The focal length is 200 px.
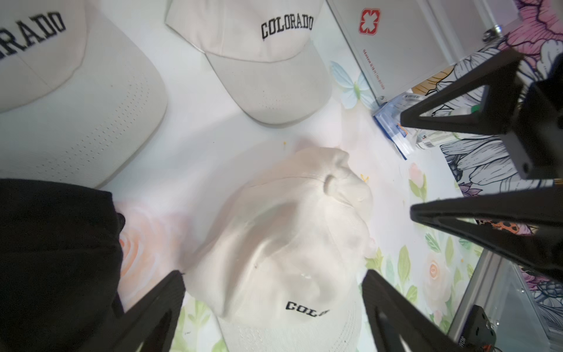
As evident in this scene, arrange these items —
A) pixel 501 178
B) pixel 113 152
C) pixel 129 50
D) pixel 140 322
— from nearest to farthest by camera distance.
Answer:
pixel 140 322
pixel 113 152
pixel 129 50
pixel 501 178

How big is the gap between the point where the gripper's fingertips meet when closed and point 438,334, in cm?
6.1

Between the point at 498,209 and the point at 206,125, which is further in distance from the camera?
the point at 206,125

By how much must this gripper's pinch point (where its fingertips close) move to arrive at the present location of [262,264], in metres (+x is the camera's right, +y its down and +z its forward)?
(-0.010, 0.017, 0.055)

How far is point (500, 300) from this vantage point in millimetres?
422

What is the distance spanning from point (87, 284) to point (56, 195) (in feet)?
0.167

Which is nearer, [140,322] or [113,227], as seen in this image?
[140,322]

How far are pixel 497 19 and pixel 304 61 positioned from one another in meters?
0.241

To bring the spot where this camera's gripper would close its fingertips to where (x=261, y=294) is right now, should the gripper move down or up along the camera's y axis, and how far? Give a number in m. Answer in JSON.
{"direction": "down", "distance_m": 0.045}

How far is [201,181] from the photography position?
0.715 feet

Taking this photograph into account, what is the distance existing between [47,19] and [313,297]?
279 mm

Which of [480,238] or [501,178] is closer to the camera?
[480,238]

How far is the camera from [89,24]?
0.197m

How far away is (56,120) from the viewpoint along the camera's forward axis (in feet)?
0.552

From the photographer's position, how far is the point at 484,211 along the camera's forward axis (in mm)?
112

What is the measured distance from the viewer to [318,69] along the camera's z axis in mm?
322

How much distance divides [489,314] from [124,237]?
639mm

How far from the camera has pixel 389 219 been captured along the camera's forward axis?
1.083ft

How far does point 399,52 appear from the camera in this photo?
1.036 ft

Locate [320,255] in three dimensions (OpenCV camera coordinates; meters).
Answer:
(0.033, 0.060, 0.148)

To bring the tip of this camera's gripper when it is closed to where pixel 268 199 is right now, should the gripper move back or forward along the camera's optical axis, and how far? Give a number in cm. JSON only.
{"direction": "forward", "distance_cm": 5.8}

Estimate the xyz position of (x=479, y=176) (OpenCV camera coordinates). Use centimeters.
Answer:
(48.4, 1.5, 46.8)

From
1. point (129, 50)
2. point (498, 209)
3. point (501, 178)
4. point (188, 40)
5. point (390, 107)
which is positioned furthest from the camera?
point (501, 178)

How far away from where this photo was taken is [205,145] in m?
0.228

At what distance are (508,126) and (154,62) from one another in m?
0.352

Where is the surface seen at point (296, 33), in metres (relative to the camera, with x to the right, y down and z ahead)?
(0.028, -0.170, 0.262)

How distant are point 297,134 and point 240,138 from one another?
3.35 inches
